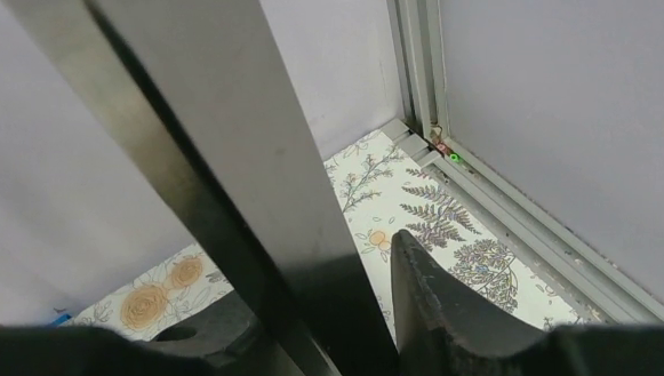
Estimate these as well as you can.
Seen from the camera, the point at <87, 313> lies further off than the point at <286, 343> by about 32 centimeters.
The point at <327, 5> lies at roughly 38 centimeters from the camera.
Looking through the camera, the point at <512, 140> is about 39 centimeters away.
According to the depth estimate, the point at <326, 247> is 8 centimeters from the camera.
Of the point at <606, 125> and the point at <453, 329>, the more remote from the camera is the point at <606, 125>.
